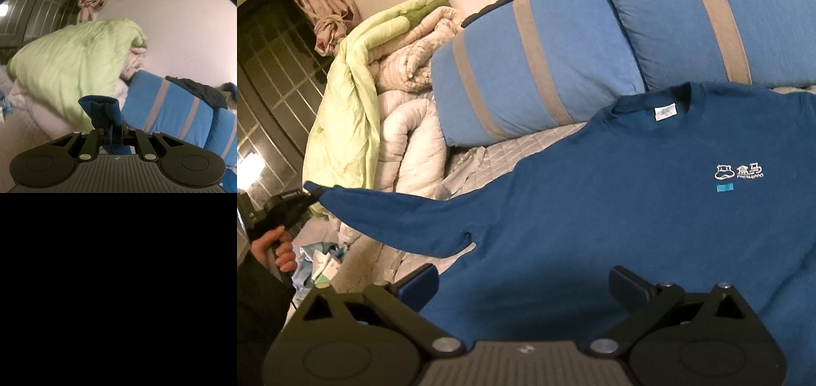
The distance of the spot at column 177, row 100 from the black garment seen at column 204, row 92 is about 23.6 cm.
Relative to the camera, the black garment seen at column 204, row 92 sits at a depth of 52.9 cm.
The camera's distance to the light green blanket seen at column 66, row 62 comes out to 26.8 cm.
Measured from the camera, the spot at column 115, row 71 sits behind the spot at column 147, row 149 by 27.2 cm.
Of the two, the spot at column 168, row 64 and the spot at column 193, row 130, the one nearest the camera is the spot at column 193, row 130.
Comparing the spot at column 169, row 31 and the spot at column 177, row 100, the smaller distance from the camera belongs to the spot at column 177, row 100.
